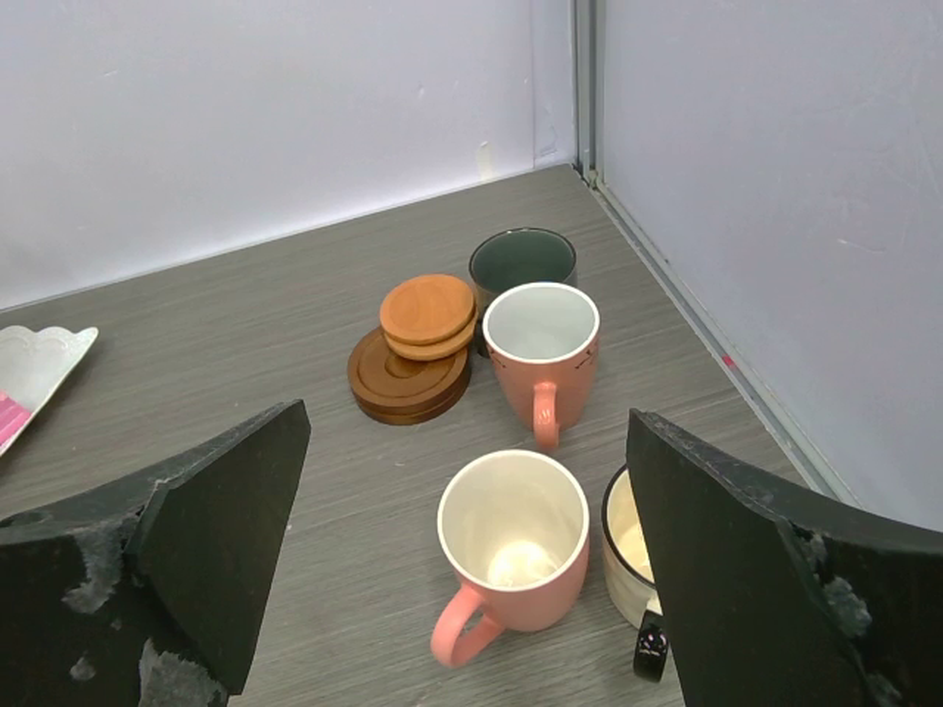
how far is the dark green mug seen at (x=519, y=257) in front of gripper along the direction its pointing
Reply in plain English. Measured along the approach axis, the fingertips are short of the dark green mug seen at (x=519, y=257) by 31.2 cm.
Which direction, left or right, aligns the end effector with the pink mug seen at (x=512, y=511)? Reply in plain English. To line up with the pink mug seen at (x=512, y=511), the gripper must shift right.
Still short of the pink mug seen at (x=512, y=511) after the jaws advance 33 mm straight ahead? yep
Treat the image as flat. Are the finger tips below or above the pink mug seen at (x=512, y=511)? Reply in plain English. The finger tips appear above the pink mug seen at (x=512, y=511) in the image.
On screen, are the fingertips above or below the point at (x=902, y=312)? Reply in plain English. The fingertips appear below the point at (x=902, y=312) in the picture.
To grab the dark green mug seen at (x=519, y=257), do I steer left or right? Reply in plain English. The lateral correction needed for the dark green mug seen at (x=519, y=257) is to the right.
